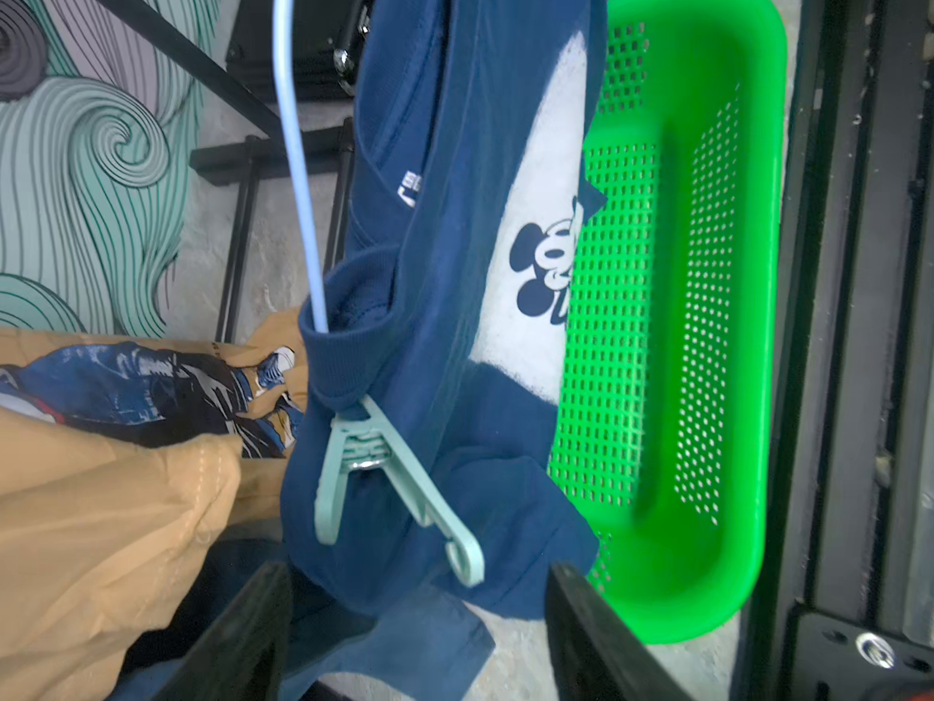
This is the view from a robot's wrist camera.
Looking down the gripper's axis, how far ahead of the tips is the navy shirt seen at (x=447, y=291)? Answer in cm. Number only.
7.6
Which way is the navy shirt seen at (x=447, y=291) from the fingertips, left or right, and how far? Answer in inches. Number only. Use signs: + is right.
0.5
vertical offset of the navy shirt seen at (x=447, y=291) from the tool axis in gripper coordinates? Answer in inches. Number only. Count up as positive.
1.5
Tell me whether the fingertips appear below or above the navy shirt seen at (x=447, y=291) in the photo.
below
